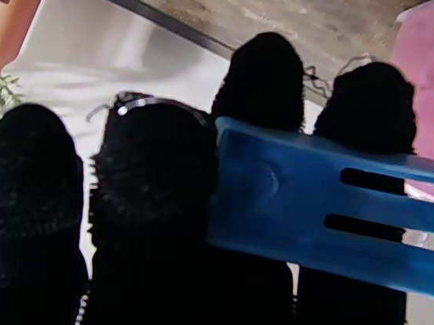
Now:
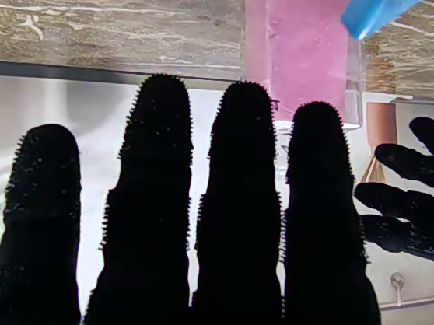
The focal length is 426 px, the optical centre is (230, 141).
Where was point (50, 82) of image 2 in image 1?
[140, 20]
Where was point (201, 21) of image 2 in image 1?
[326, 29]
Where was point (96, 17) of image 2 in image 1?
out of view
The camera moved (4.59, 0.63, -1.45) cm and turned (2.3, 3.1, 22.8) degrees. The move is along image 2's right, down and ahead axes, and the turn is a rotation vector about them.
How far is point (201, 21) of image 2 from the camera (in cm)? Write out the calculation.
Match in image 1: (326, 29)
Lens distortion: small
Corrected for the turn = (326, 29) rotated by (-2.3, -3.1, -22.8) degrees = (255, 24)
Disparity in x = 255 − 201 = 54 px
Pixels from centre = 255 − 230 = 25 px
Depth = (focal length × move right − pixels from centre × move ahead) / disparity = (426 × 4.59 − 25 × (-1.45)) / 54 = (1955.34 − (-36.25)) / 54 = 1991.59 / 54 = 36.9 cm
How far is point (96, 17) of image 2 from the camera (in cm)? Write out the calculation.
Match in image 1: out of view, so can't triangulate
Depth by eye ≈ 35.8 cm
